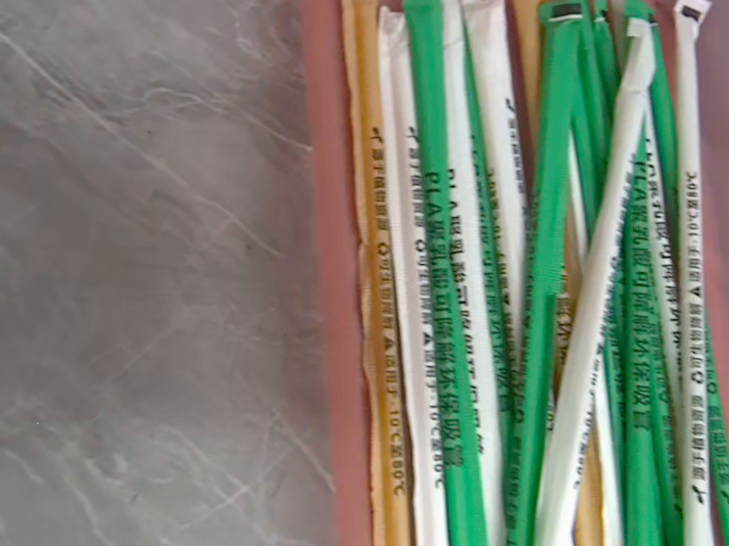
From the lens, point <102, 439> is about 0.18 m away.
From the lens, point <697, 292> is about 0.25 m away.
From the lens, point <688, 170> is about 0.26 m away.
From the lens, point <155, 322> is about 0.19 m away.
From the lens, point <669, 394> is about 0.25 m away.
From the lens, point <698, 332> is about 0.25 m away.
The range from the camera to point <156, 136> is 0.20 m.
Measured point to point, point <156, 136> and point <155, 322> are 0.06 m apart.
